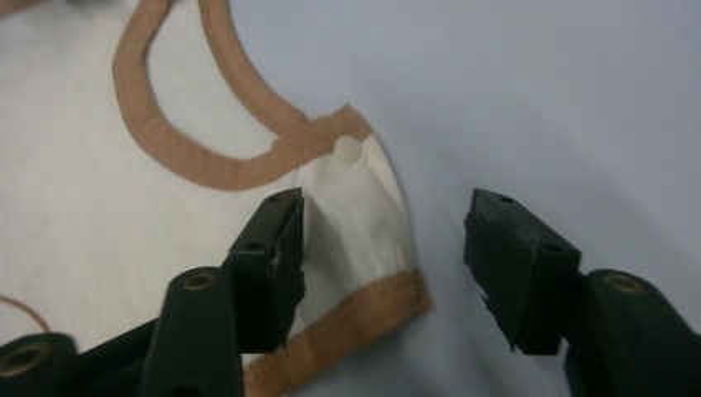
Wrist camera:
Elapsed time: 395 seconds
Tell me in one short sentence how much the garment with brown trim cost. I can't tell its price from the photo.
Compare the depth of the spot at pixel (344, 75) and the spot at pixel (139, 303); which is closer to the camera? spot at pixel (139, 303)
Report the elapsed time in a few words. 395 seconds
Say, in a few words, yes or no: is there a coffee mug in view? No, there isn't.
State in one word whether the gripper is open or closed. Open
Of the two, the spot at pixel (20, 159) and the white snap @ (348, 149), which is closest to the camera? white snap @ (348, 149)
